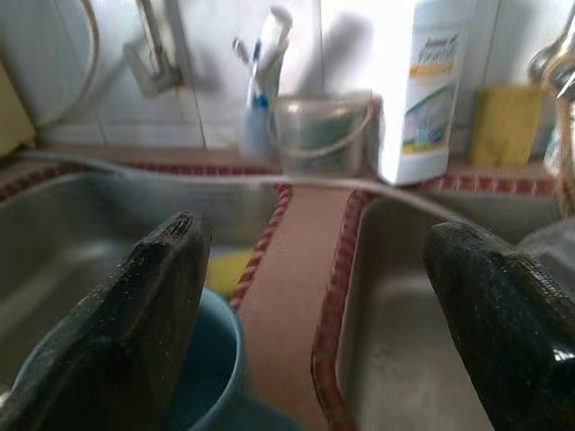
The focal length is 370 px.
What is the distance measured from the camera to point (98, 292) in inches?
2.47

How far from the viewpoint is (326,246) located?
336 millimetres

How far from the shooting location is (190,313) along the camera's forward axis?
0.082m

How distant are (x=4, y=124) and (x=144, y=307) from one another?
0.670 metres

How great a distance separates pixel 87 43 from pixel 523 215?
0.629m

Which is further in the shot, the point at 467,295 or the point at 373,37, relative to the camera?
the point at 373,37

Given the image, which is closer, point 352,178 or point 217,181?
point 352,178

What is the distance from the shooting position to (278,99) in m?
0.443

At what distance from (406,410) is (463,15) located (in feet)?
1.282

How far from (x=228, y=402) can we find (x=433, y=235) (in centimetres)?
8.3

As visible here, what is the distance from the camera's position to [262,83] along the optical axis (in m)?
0.426

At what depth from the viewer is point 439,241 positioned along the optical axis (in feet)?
0.304

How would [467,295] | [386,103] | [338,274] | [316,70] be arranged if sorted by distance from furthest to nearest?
[316,70] → [386,103] → [338,274] → [467,295]

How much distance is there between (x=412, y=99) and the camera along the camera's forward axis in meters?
0.364

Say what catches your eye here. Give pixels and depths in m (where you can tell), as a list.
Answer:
- white bottle (431, 91): 0.363 m
- clear tub (322, 136)

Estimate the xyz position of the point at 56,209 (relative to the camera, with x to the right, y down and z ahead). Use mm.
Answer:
(-355, 0, 548)

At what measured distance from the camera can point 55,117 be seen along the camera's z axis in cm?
60.6

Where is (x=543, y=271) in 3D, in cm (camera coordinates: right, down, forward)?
(4.9, 1.2, 6.8)
